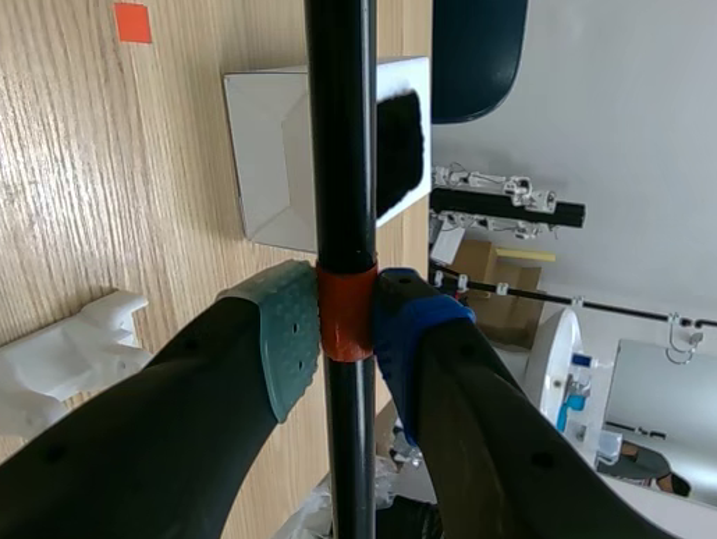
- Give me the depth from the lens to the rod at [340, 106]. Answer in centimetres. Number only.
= 10.4
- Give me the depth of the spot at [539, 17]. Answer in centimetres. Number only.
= 147.7
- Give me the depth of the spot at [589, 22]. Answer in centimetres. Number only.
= 142.5
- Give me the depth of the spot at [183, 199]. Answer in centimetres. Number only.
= 34.2
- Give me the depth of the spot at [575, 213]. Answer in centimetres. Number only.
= 173.8
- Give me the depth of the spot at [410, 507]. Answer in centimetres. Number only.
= 230.7
